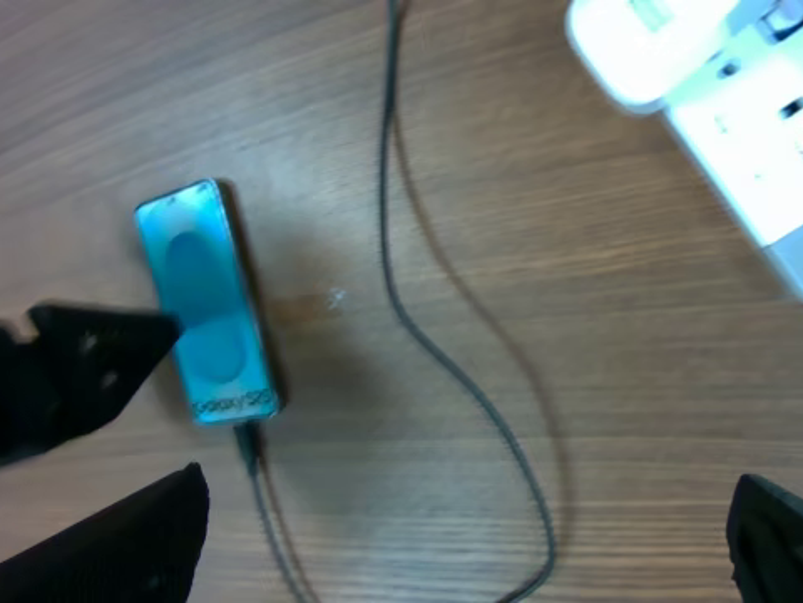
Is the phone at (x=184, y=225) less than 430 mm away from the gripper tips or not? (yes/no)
Yes
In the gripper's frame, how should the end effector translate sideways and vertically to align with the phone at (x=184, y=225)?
171 mm to the left, then 23 mm down
